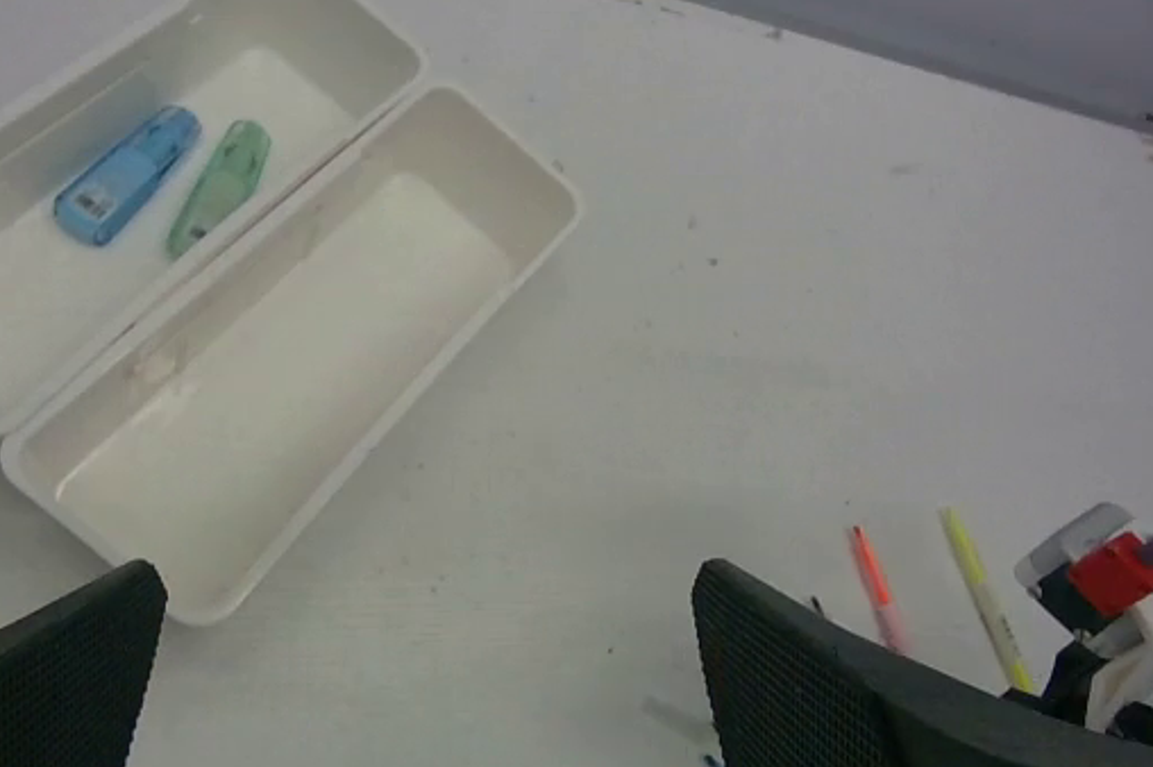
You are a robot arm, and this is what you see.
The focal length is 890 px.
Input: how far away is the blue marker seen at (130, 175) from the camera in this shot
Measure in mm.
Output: Close to 393 mm.
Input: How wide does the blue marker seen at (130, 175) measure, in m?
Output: Approximately 0.026 m.
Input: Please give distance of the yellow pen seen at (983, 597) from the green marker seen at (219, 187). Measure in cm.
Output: Looks like 47.4 cm.
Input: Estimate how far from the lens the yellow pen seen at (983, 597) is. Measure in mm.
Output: 511 mm from the camera.
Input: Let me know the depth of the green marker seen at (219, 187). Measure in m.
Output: Close to 0.404 m.
